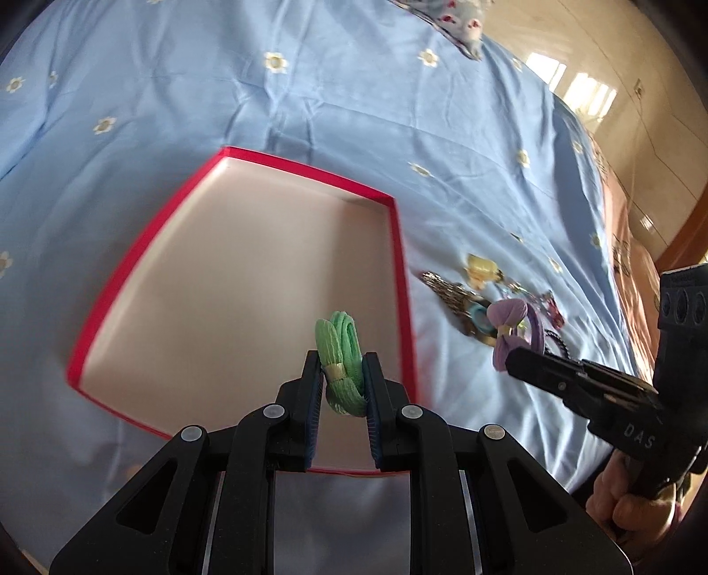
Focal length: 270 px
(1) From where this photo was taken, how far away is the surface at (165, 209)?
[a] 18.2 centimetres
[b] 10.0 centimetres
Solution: a
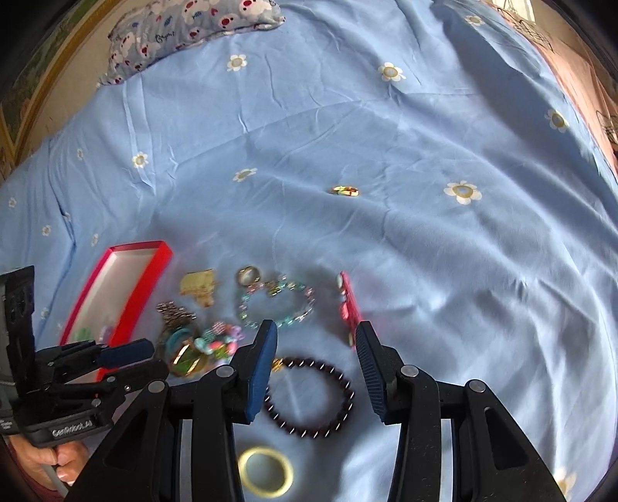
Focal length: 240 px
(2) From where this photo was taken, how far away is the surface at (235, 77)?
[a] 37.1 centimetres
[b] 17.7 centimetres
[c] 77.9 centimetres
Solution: a
